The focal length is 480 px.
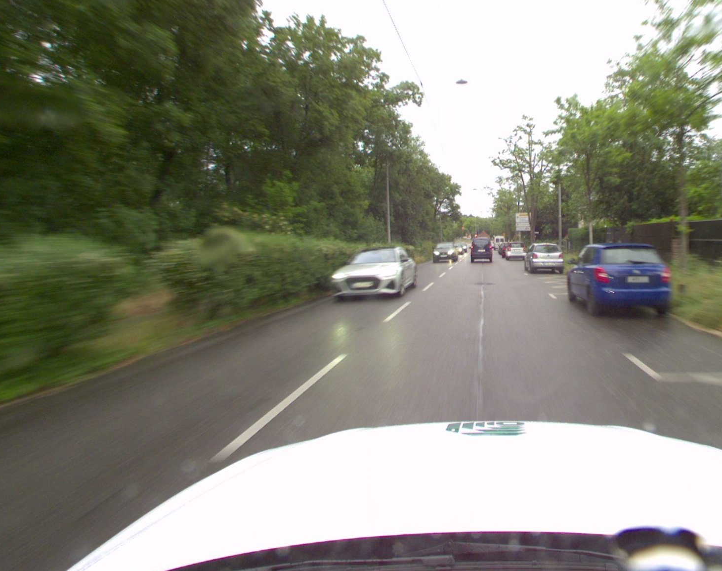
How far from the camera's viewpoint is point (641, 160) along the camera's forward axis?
26483 millimetres

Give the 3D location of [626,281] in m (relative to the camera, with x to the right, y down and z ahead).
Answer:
(5.17, -0.02, 8.51)

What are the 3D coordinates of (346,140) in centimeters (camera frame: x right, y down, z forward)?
(-78, -972, 3304)

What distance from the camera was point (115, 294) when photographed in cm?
753

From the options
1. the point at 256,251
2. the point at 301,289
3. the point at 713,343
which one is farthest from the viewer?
the point at 301,289

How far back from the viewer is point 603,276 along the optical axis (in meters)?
8.74

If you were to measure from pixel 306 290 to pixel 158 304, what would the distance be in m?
6.07

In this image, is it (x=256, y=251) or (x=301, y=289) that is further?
(x=301, y=289)

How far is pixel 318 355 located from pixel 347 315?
375cm

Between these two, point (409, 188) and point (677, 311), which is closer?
point (677, 311)

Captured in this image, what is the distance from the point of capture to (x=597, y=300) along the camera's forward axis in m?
8.82

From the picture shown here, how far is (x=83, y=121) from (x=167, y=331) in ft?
26.7

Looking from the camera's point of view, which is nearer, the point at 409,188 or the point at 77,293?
the point at 77,293

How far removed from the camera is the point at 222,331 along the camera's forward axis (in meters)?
10.1

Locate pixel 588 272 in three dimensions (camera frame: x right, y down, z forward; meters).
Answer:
(4.75, -0.23, 9.25)

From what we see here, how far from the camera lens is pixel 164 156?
26.4 meters

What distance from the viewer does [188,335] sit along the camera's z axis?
9603mm

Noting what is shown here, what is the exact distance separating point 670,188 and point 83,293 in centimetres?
2909

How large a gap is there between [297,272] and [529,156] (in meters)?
36.7

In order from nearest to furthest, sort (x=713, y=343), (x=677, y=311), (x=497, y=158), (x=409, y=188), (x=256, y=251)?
(x=713, y=343)
(x=677, y=311)
(x=256, y=251)
(x=497, y=158)
(x=409, y=188)

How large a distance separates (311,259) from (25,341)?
28.2ft

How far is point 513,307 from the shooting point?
34.7ft

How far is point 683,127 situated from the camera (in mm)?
10036
